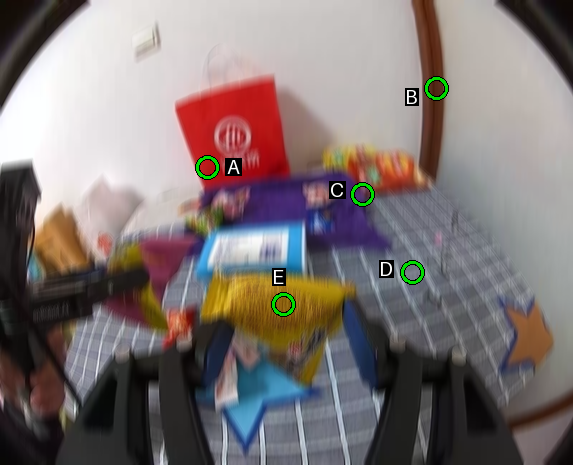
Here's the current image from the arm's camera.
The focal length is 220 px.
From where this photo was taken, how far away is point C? 40.0 cm
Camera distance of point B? 42.9 cm
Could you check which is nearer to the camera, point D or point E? point E
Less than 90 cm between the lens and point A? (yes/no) yes
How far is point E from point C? 34.9 cm
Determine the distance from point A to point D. 49.3 cm
